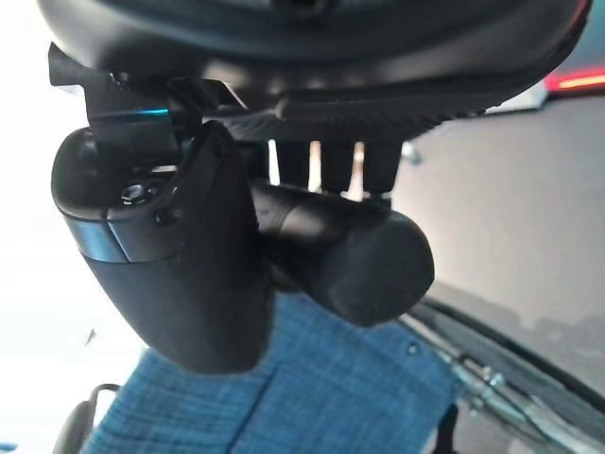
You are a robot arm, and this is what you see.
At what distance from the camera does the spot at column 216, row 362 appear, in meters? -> The camera is 0.083 meters from the spot at column 216, row 362.
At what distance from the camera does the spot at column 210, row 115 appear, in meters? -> The camera is 0.071 meters from the spot at column 210, row 115.
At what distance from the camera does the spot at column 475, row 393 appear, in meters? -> The camera is 0.230 meters from the spot at column 475, row 393.
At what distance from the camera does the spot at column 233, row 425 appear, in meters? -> The camera is 0.175 meters from the spot at column 233, row 425.
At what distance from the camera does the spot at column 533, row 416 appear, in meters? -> The camera is 0.203 meters from the spot at column 533, row 416.
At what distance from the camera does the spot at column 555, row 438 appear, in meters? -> The camera is 0.194 meters from the spot at column 555, row 438.
